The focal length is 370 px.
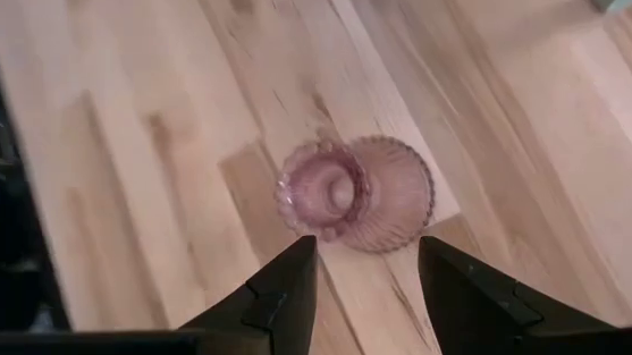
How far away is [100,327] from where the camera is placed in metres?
0.299

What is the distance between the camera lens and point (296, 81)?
24.4 centimetres

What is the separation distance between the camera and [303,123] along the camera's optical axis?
240mm

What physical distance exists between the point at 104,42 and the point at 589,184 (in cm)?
36.1

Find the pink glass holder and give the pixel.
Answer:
(356, 193)

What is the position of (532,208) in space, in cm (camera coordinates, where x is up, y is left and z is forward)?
(-1.6, -11.4, 18.4)

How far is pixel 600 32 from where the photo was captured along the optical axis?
0.582 ft

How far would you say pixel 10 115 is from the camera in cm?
35.9

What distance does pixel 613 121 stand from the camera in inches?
6.80

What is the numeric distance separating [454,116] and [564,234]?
8.4 centimetres

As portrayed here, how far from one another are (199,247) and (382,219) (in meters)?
0.135

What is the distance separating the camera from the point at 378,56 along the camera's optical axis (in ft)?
0.732

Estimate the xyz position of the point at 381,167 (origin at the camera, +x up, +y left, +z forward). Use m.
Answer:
(0.006, -0.039, 0.215)

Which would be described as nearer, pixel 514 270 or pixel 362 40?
pixel 514 270

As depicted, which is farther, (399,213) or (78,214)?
(78,214)

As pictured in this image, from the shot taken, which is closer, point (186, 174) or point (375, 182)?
point (375, 182)

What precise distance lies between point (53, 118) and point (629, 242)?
42.5 centimetres

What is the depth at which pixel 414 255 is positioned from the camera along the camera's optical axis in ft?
0.678
